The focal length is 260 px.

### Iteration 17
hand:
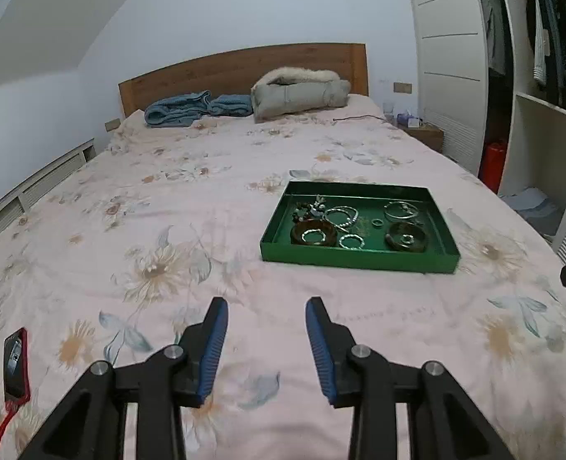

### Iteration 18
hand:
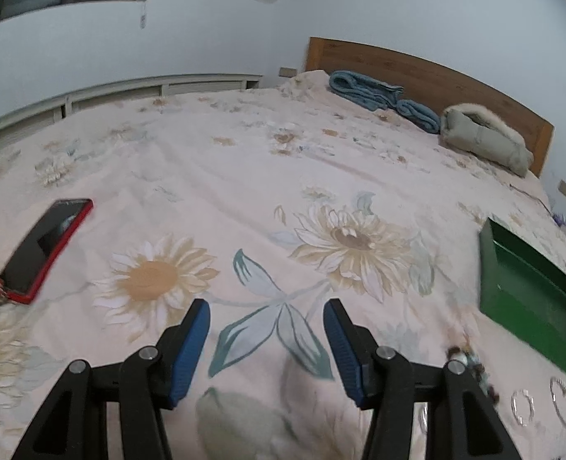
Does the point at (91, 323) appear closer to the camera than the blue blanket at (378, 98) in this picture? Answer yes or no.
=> yes
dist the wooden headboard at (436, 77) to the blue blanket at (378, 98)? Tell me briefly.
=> Roughly 53.3cm in a straight line.
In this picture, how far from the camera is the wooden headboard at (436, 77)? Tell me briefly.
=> Its depth is about 120.0cm.
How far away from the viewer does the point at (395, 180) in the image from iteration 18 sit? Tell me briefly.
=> It's about 43.0cm away.
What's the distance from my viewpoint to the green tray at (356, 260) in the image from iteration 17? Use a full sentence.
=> The green tray at (356, 260) in the image from iteration 17 sits about 34.3cm away.
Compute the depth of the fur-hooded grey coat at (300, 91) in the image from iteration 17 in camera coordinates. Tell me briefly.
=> Estimated at 120.5cm.
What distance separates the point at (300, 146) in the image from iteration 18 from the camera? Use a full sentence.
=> The camera is 50.0cm from the point at (300, 146) in the image from iteration 18.
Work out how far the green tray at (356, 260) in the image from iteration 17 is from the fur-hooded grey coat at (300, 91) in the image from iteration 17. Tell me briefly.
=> Somewhere around 115.8cm.
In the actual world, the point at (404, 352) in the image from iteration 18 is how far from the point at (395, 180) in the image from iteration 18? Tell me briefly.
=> 35.1cm
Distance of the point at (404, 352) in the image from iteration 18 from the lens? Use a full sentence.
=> The camera is 15.2cm from the point at (404, 352) in the image from iteration 18.
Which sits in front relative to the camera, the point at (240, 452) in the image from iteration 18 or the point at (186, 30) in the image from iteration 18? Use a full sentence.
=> The point at (240, 452) in the image from iteration 18 is the nearer one.
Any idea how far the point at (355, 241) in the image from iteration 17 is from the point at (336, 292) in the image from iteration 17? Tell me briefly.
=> About 11.5cm.
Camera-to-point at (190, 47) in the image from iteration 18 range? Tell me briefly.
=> Approximately 128.4cm.
